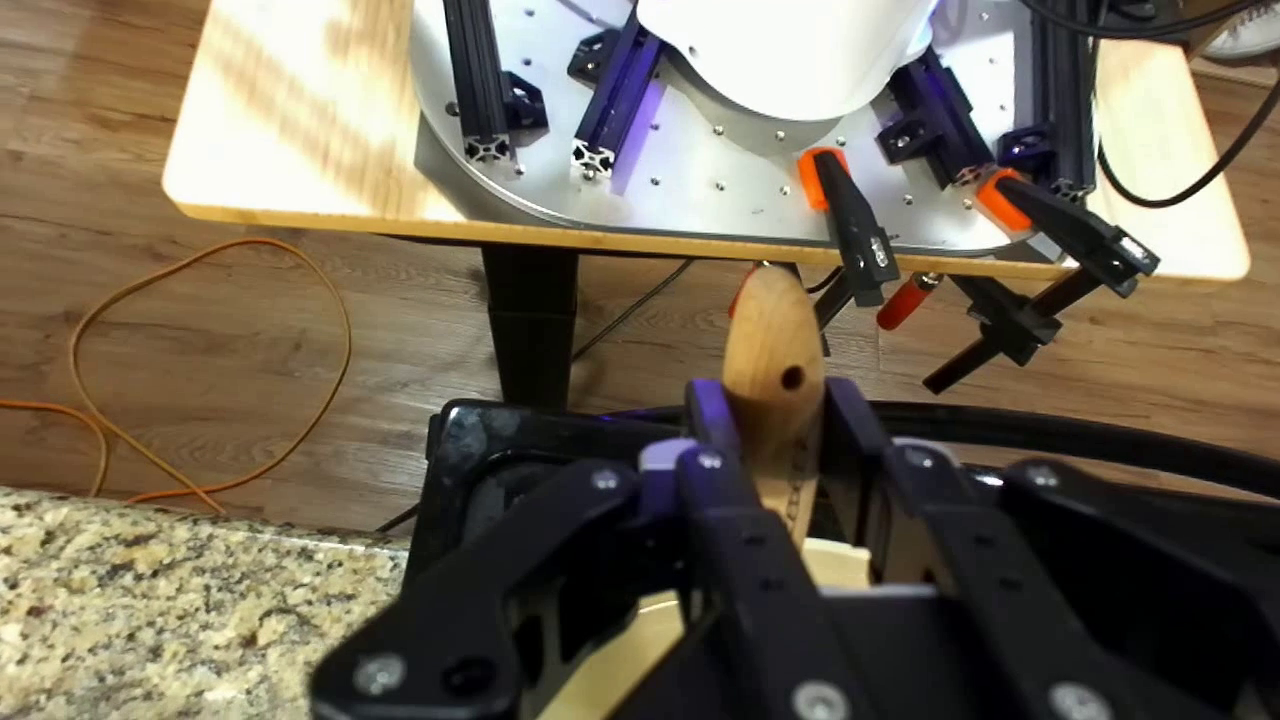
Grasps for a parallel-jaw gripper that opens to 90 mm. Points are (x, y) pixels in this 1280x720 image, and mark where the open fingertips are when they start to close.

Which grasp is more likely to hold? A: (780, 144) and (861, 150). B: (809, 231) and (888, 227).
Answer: B

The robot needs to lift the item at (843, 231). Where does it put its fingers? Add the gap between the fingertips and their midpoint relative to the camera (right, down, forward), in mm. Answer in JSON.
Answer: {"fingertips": [[805, 253], [888, 220]], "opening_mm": 62, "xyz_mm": [118, -73, 427]}

